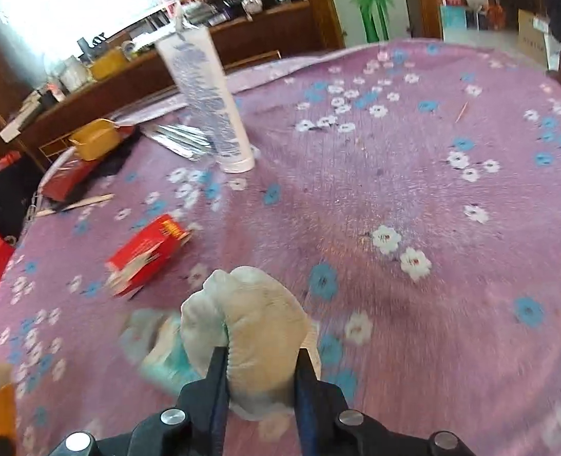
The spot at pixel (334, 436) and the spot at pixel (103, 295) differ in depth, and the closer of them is the spot at pixel (334, 436).
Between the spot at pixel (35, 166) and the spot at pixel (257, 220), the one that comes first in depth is the spot at pixel (257, 220).
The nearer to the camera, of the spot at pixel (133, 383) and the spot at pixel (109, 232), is the spot at pixel (133, 383).
